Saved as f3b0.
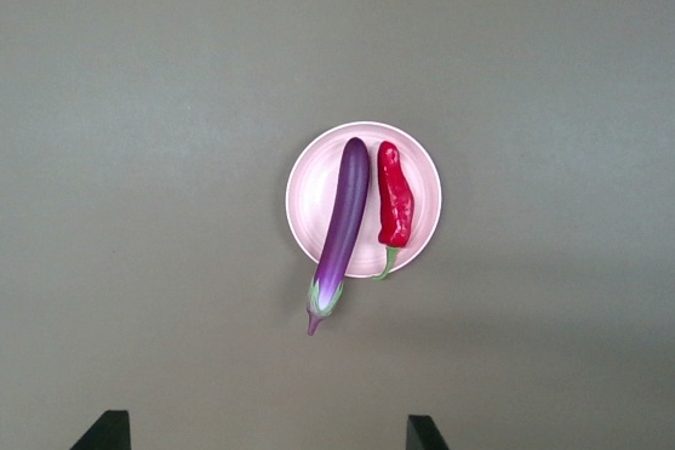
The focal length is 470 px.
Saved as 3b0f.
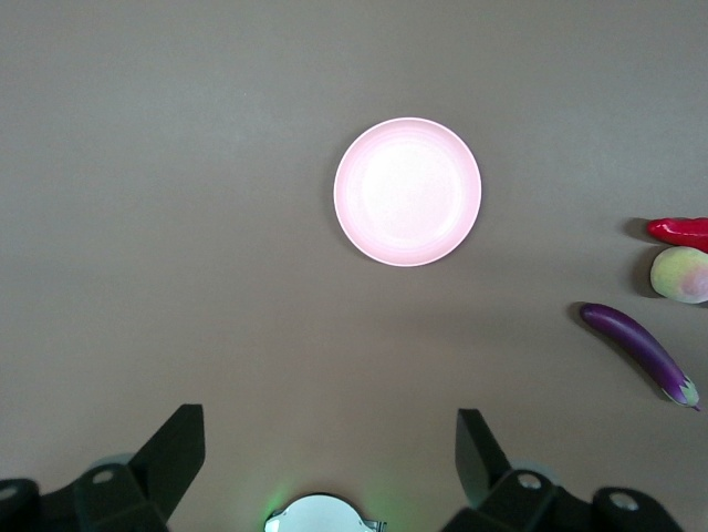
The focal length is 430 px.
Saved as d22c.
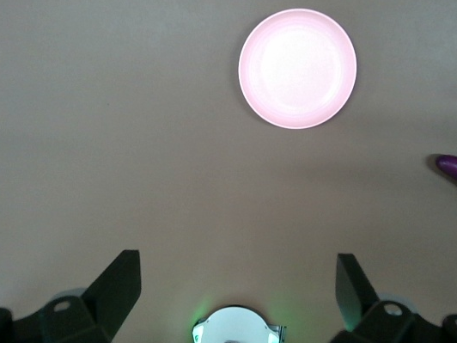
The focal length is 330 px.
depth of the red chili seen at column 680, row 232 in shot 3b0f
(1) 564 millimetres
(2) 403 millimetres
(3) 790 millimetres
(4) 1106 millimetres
(1) 564 millimetres
